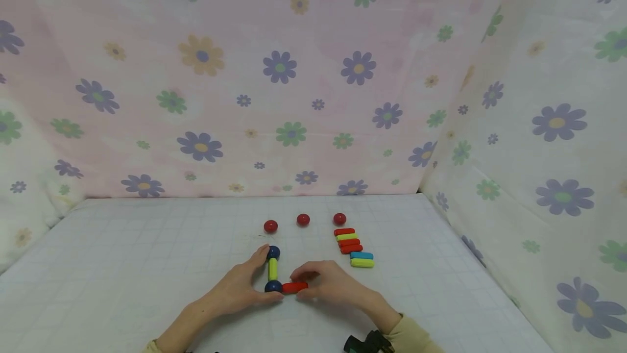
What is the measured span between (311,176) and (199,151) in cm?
29.1

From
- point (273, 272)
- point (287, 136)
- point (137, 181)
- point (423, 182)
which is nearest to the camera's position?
point (273, 272)

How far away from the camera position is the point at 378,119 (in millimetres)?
542

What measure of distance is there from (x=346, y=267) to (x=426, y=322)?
0.593 ft

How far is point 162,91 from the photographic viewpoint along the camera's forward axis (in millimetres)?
427

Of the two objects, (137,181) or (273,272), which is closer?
(273,272)

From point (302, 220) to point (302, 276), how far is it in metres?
0.159

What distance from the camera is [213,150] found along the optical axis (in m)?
0.538

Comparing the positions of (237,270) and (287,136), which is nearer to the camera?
(237,270)

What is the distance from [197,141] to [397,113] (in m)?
0.462

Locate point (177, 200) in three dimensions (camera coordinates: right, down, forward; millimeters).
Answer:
(-366, 76, 644)

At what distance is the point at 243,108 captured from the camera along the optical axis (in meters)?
0.468

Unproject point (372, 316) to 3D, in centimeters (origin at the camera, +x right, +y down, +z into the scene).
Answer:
(10.2, 24.6, 36.7)

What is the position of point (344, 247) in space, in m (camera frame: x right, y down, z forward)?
(0.086, 0.187, 0.549)

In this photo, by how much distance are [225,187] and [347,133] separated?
1.200 feet

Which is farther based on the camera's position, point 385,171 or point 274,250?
point 385,171

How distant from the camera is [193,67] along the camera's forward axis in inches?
15.80

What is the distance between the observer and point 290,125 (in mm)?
518

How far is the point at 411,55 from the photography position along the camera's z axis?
17.83 inches

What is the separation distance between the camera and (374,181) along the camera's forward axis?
702 millimetres

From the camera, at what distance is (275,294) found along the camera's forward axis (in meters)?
0.424

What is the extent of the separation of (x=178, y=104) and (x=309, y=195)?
0.423 metres

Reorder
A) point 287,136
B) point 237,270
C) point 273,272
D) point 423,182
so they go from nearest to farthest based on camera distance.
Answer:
point 237,270 → point 273,272 → point 287,136 → point 423,182
